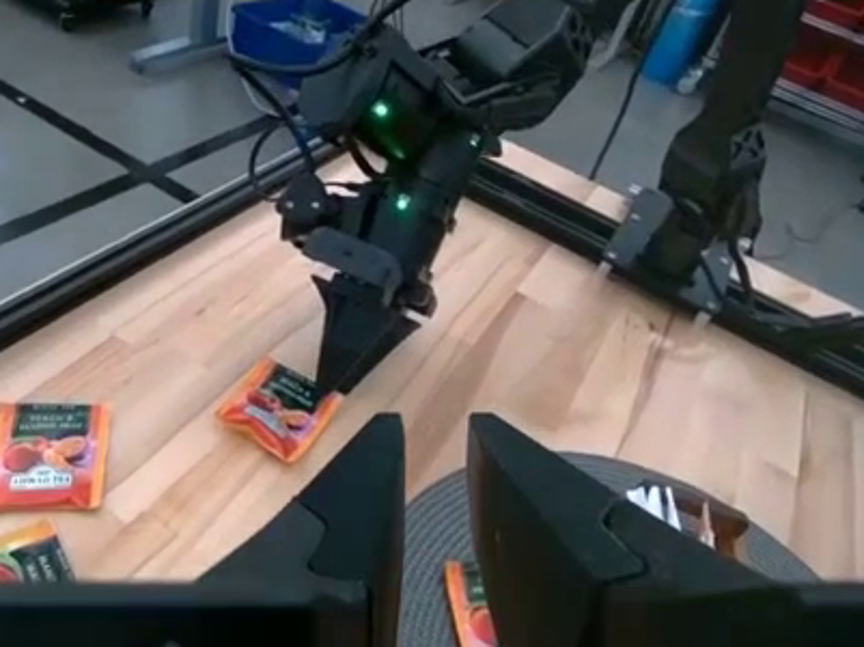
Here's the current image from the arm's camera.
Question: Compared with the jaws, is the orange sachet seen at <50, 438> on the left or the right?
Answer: The answer is left.

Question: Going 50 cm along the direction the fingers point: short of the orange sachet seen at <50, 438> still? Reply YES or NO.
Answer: NO

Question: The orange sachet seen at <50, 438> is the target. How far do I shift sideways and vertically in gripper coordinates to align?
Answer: You'd move 20.6 cm left and 15.0 cm down.

